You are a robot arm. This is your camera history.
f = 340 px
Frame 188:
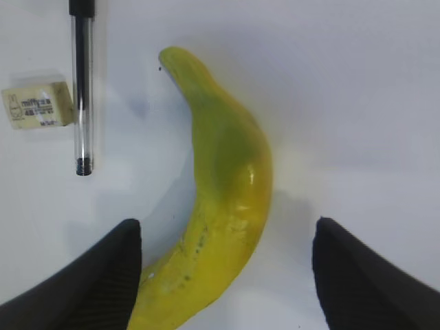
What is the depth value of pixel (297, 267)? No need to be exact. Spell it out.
Eighteen centimetres

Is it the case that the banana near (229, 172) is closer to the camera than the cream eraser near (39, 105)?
Yes

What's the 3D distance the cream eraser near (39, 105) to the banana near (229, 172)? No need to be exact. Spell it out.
Eleven centimetres

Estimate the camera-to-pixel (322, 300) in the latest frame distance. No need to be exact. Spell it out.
Eleven centimetres

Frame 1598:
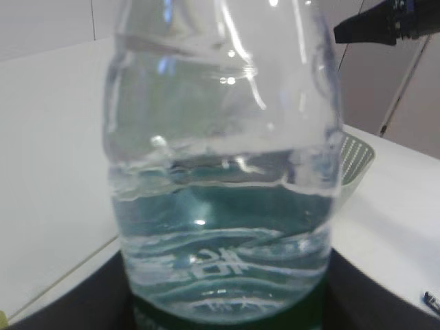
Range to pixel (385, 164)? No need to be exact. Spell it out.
Seventy centimetres

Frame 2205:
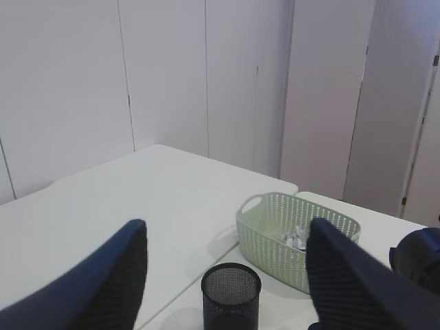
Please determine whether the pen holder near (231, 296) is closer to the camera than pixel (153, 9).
Yes

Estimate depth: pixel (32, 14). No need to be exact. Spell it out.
Eighty-nine centimetres

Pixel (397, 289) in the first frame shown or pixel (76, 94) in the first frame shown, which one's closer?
Pixel (397, 289) in the first frame shown

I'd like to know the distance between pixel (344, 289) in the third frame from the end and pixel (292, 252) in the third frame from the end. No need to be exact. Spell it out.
Nine centimetres

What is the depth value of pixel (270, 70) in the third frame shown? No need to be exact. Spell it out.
One hundred ninety-two centimetres

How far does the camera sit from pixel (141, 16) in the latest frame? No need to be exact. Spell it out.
One hundred sixteen centimetres

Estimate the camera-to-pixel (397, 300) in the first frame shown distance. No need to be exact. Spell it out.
Seven centimetres

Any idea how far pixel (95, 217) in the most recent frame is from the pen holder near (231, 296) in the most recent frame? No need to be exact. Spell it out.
Forty-eight centimetres

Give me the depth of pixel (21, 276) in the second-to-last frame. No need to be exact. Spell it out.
Forty-two centimetres

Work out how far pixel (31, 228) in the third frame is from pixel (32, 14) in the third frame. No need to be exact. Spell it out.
Fifty-five centimetres

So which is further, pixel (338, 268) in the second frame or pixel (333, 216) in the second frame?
Pixel (333, 216) in the second frame

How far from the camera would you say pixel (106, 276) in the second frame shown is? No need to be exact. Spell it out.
Eight centimetres

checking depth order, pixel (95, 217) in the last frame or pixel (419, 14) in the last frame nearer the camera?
Pixel (95, 217) in the last frame

